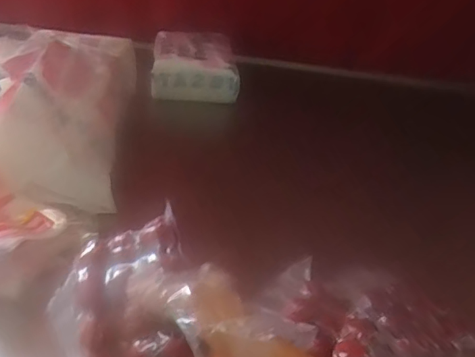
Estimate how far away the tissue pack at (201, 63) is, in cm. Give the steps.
Endpoints: (150, 76), (239, 76)
True span ≈ 18.6 cm
Span in the image = 239 - 150 = 89 px
Focal length ≈ 510 px
Distance from the camera = focal length * true span / span in the image = 510 * 18.6 / 89 = 106.6 cm
